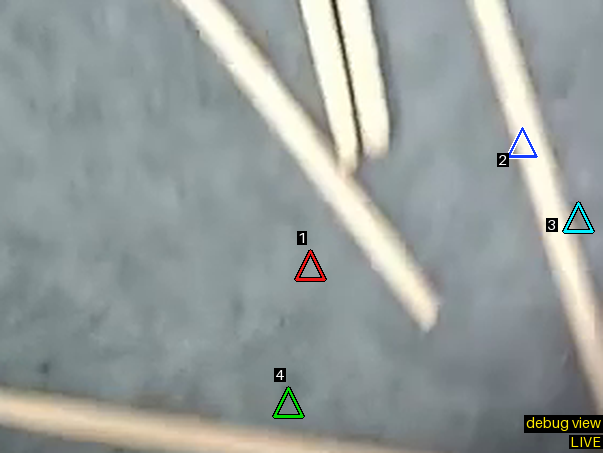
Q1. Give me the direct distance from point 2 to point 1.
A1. 5.3 cm.

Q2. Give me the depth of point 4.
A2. 22.0 cm.

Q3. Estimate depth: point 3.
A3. 21.4 cm.

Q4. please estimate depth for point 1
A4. 21.3 cm.

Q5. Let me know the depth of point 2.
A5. 20.9 cm.

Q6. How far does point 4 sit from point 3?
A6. 7.8 cm.

